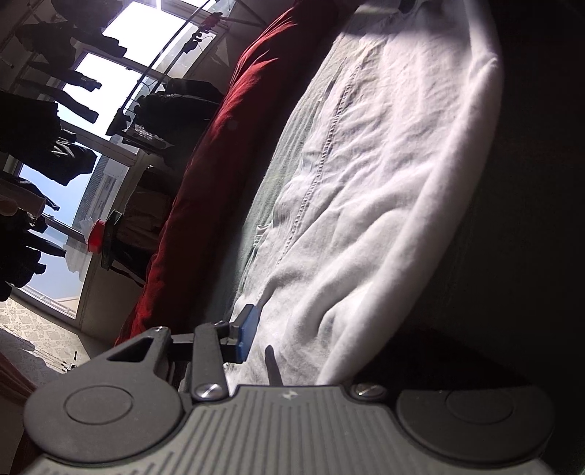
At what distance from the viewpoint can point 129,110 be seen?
1434 millimetres

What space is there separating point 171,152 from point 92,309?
1653 mm

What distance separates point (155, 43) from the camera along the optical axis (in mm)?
1884

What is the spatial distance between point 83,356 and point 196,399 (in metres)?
2.301

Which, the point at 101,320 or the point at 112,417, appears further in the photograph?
the point at 101,320

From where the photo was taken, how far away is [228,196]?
1.975 ft

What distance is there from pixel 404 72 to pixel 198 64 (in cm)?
266.9

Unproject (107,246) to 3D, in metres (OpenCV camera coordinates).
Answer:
(-1.267, -0.001, 1.588)

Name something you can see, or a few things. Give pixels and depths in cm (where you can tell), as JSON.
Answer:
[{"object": "red blanket", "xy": [219, 154], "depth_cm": 60.3}, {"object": "grey-green bed sheet", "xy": [278, 183]}, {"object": "white garment", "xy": [373, 190]}, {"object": "red cup", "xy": [96, 238], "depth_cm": 153.6}]

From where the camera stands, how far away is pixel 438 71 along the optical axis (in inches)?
4.47

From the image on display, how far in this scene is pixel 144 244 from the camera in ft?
5.329

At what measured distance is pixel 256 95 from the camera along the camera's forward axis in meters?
0.604

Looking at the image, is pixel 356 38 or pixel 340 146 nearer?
pixel 340 146

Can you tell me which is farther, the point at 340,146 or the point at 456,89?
the point at 340,146

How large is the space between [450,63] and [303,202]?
0.501 feet

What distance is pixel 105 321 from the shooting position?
2082 millimetres

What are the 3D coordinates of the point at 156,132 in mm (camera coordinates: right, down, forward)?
(-864, -735, 1509)

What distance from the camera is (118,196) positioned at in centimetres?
202.8
